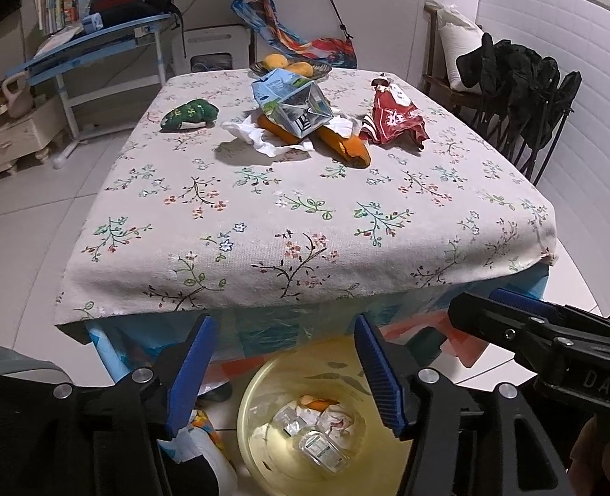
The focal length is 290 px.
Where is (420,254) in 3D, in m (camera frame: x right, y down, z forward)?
(0.088, 0.005, 0.209)

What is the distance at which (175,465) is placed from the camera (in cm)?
23.6

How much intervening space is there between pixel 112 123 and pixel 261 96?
1507mm

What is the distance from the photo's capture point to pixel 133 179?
0.758 feet

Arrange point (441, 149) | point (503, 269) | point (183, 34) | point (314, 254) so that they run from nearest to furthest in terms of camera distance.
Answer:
1. point (314, 254)
2. point (503, 269)
3. point (441, 149)
4. point (183, 34)

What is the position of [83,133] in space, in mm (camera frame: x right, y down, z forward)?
(-1230, -647, 1178)

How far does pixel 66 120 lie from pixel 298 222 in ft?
5.782

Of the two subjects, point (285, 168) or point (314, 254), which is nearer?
point (314, 254)

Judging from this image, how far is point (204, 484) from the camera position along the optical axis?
246 mm

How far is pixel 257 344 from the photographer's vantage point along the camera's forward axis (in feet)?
0.885

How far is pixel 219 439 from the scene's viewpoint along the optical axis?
1.343 feet

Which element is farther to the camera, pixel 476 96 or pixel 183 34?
pixel 476 96

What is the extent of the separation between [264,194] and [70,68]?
1.234 meters

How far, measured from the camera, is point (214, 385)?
0.341 meters

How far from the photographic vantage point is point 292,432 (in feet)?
1.406

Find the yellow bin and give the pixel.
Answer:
(256, 456)

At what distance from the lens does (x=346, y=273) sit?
0.203 m

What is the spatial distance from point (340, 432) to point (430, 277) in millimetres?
365
